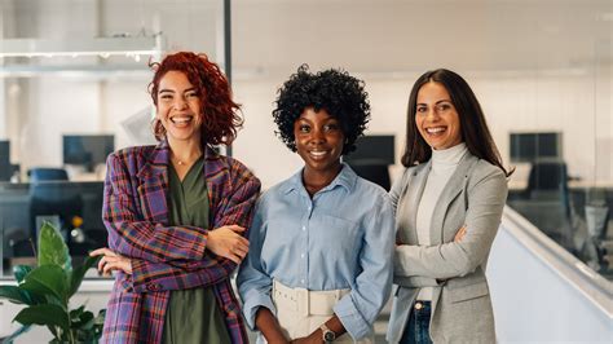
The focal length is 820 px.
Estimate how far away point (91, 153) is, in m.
5.059
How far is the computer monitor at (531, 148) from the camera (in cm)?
616.4
